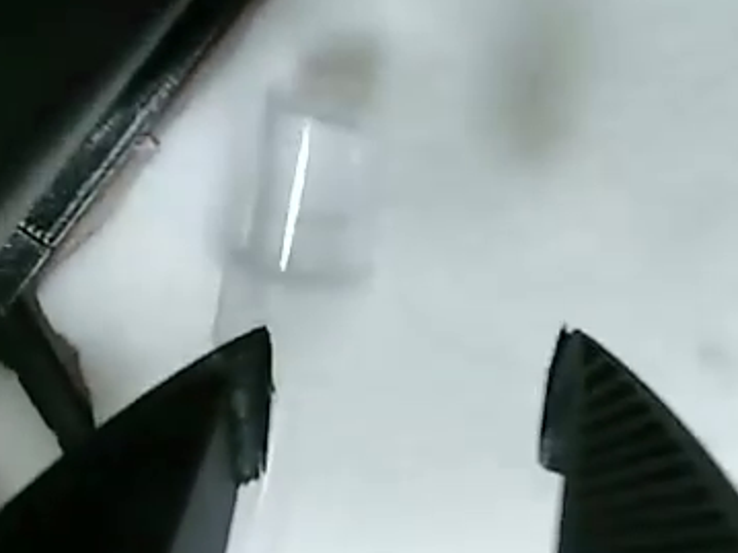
Question: Let me check the distance from the surface at (21, 438) to the surface at (512, 434). Round it. Reply in plain English.
Answer: approx 9 centimetres

Question: Estimate the distance from the camera to the surface at (601, 282). Round it. Reply in plain English.
Answer: 16 centimetres or so.

Question: Compute the depth of the surface at (512, 434) in camera coordinates. Round it. Reply in plain English.
Answer: I'd say 17 centimetres.

Question: Could you work out the distance between the surface at (214, 278) and the surface at (480, 309)? Round it. Reply in plain English.
Answer: Just about 5 centimetres.

Question: How distant is the surface at (364, 220) from the surface at (549, 334)? Round it. Reply in plain English.
Answer: Close to 4 centimetres.

Question: distance camera the surface at (480, 309)
Round it. Reply in plain English.
Answer: Approximately 16 centimetres.

